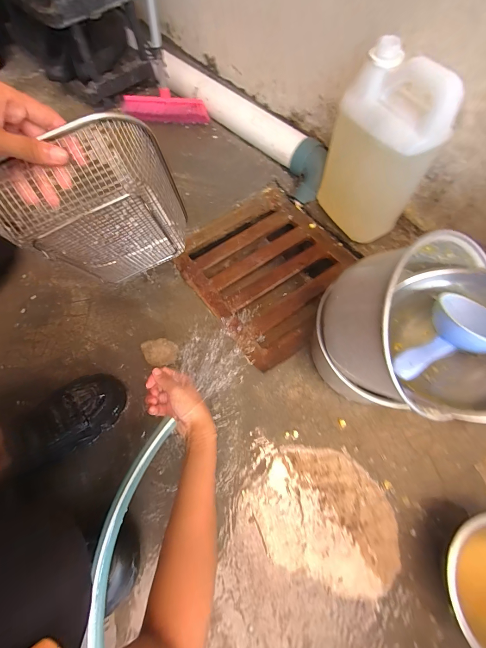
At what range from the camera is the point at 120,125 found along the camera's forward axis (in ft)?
0.91

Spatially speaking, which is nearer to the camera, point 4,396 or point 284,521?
point 284,521

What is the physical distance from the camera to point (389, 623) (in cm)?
39.2

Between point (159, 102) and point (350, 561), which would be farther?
point (159, 102)

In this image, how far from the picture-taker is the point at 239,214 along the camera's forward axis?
0.74 m

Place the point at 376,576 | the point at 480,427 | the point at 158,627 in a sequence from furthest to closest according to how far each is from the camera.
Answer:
the point at 480,427 → the point at 376,576 → the point at 158,627

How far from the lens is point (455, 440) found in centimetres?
48.8

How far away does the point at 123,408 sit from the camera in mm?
517

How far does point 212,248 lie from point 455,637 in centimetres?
78.8

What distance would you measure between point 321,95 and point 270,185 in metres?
0.22

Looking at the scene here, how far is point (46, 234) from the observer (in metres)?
0.30

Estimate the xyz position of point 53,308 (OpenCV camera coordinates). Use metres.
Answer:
(-0.415, -0.033, 0.614)

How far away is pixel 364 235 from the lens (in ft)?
2.28

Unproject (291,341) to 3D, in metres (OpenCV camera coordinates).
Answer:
(0.100, 0.037, 0.579)

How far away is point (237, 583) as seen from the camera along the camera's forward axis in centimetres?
41.6

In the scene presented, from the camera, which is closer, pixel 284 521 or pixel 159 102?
pixel 284 521

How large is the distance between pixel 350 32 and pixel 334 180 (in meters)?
0.27

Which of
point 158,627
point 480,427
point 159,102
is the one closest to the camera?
point 158,627

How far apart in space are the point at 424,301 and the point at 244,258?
0.40 meters

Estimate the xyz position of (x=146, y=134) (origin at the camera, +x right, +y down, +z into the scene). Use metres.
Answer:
(-0.105, -0.206, 0.306)

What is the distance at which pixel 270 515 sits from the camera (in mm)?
456

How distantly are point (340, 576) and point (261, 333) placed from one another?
0.42 meters

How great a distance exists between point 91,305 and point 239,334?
1.087 feet
